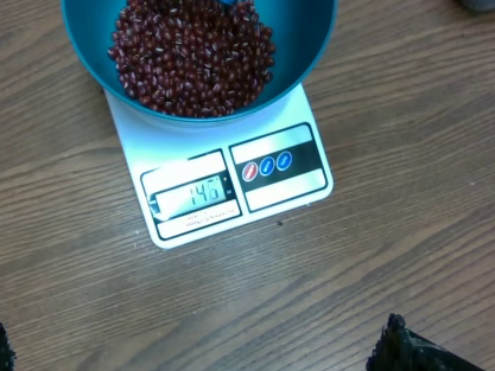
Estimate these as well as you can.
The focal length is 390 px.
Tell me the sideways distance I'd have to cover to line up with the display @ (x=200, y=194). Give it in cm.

0.1 cm right.

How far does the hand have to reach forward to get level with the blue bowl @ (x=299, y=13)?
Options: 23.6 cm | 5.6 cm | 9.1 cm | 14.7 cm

23.6 cm

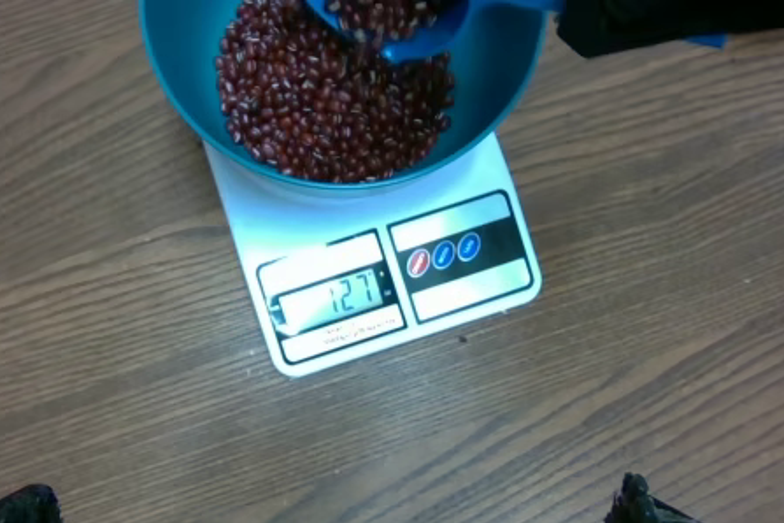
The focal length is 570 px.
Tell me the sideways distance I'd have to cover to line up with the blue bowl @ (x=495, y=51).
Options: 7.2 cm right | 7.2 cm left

7.2 cm right

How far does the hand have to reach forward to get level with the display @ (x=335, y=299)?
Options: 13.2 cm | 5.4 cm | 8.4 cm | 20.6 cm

20.6 cm

